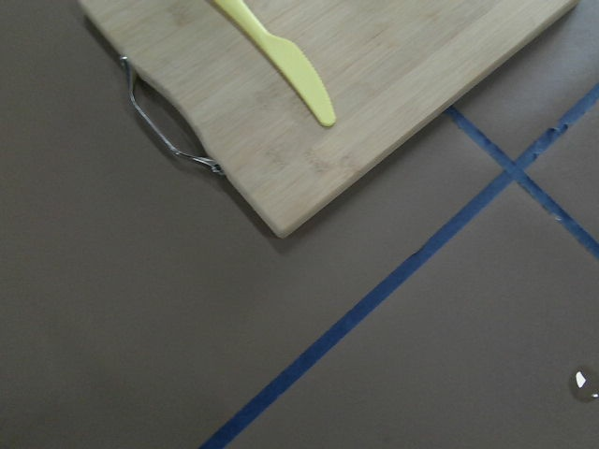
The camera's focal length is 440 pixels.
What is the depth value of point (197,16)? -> 0.319 m.
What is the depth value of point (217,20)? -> 0.319 m.
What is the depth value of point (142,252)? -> 0.291 m.
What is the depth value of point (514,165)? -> 0.319 m.
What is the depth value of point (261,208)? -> 0.285 m.
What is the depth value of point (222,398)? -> 0.270 m.
